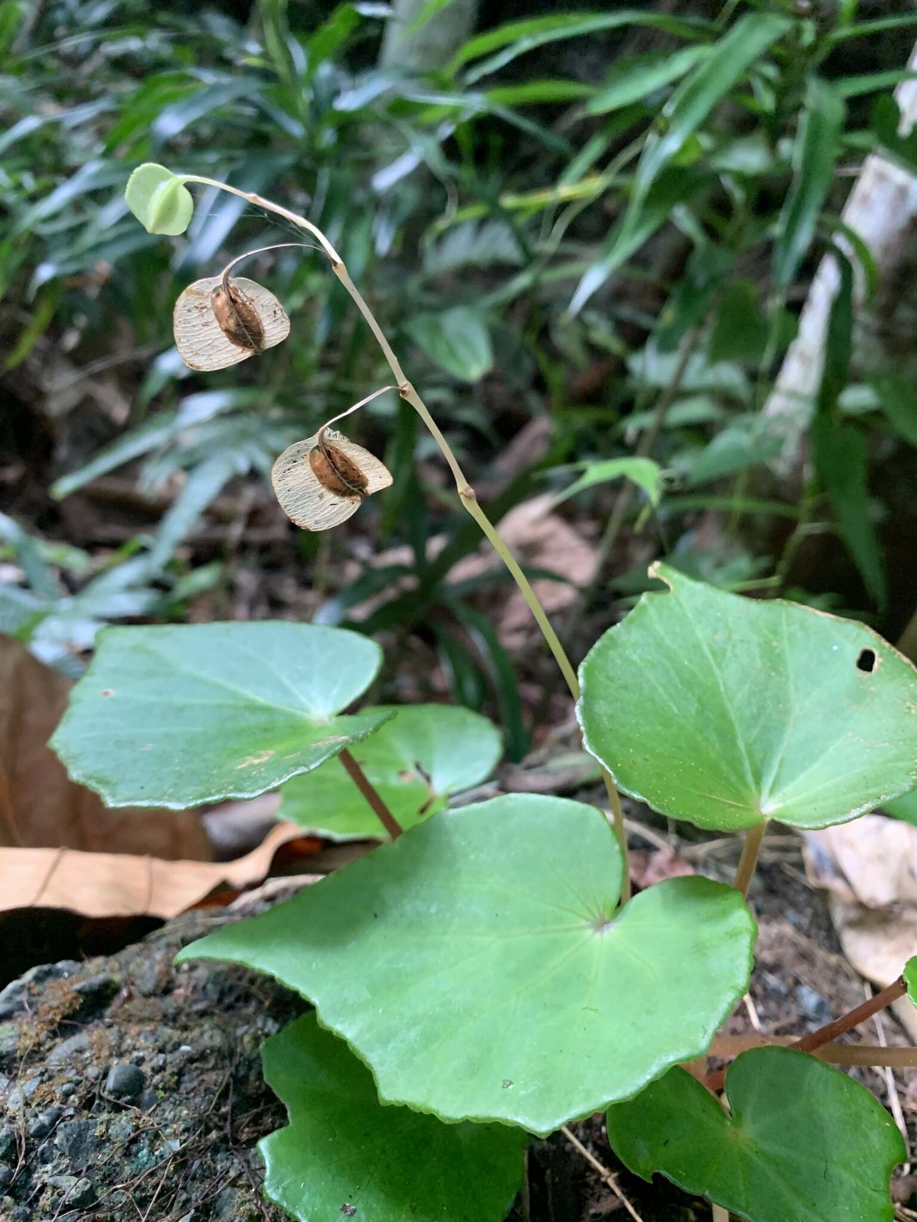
> Between the arching flower stalk at (174, 218) and the leaf with chewed edge at (213, 709), what's closest to the camera?
The arching flower stalk
> Which has the lower depth value, the surface at (274, 1011) or the brown seed pod at (325, 479)?
The brown seed pod at (325, 479)
> Please report the distance between the lens and the surface at (36, 826). I need it in metres.
0.215 m
> What's the length of the vector from the leaf with chewed edge at (213, 709) to the winged seed capsule at (229, 318)? I need it in metres.
0.076 m
> Depth check: is the surface at (679, 667) in front of the winged seed capsule at (229, 318) from the camera's point of view? Yes or no?
No
> Checking: how far is the arching flower stalk at (174, 218) from the surface at (274, 1011)? I need it in metres.
0.133 m
> What's the 3D distance the brown seed pod at (325, 479) to the surface at (36, 826)? I need it in metres.
0.136 m
